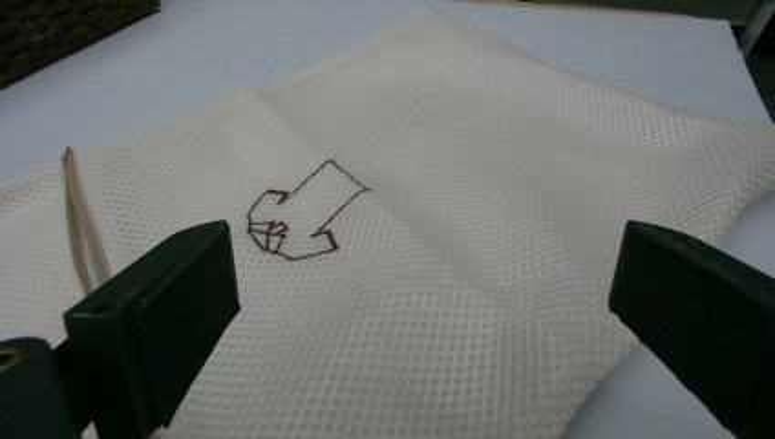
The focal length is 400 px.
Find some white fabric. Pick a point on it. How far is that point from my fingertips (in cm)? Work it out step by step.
Where the fingertips would meet: at (418, 242), depth ≈ 11.2 cm
White fabric: at (437, 331), depth ≈ 15.1 cm
Forward = object depth − fingertip depth = 15.1 − 11.2 = 3.9 cm
Right of the fingertips ≈ 1.1 cm
Down from the fingertips ≈ 3.6 cm
Straight-line distance = √(forward² + right² + down²) = √(3.9² + 1.1² + 3.6²) = 5.4 cm
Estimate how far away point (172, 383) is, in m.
0.068
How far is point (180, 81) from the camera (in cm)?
32.5
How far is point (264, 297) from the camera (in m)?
0.173
